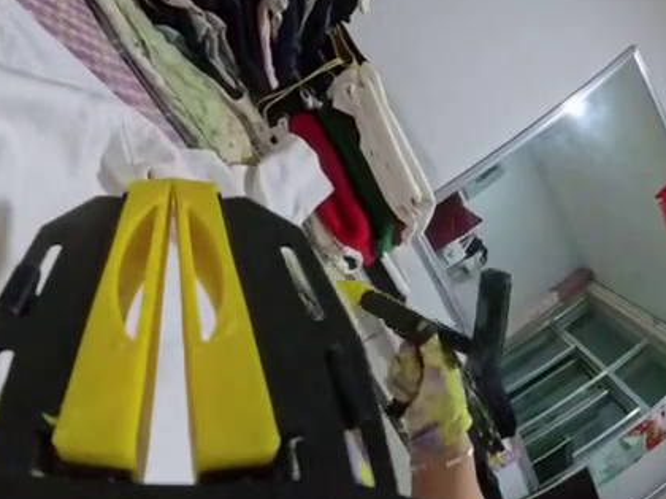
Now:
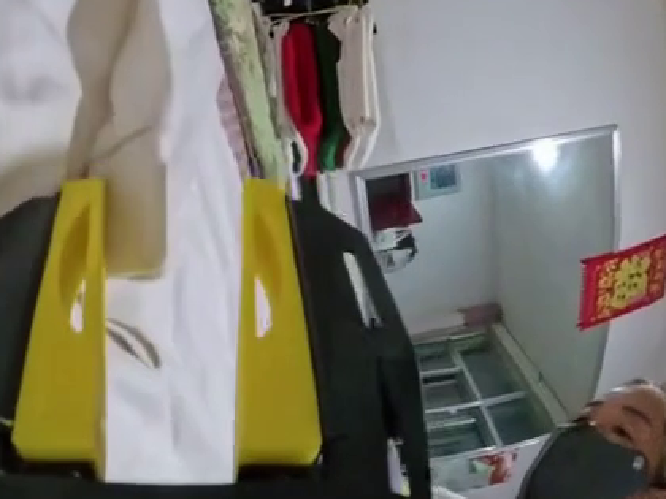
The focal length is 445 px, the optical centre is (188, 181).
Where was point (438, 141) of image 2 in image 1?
[473, 147]
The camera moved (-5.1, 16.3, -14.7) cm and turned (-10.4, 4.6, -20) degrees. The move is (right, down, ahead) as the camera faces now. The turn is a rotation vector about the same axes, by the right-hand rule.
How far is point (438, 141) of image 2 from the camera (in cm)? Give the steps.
Same point in image 1: (473, 147)
Lens distortion: too large to triangulate
Estimated depth ≈ 222.1 cm
